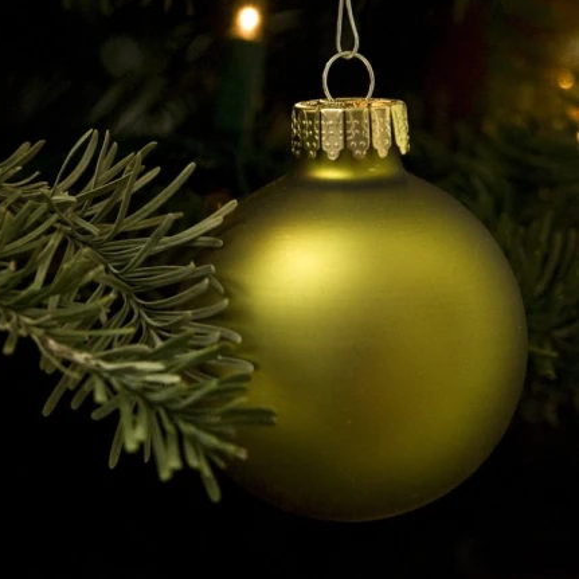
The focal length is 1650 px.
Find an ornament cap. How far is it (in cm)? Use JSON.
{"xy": [348, 126], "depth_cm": 30.3}
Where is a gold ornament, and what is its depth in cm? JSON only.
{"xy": [367, 325], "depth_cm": 28.4}
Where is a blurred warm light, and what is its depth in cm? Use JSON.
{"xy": [250, 3], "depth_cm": 38.4}
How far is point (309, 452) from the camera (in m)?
0.29
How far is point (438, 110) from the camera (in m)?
0.41
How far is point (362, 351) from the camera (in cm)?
28.3
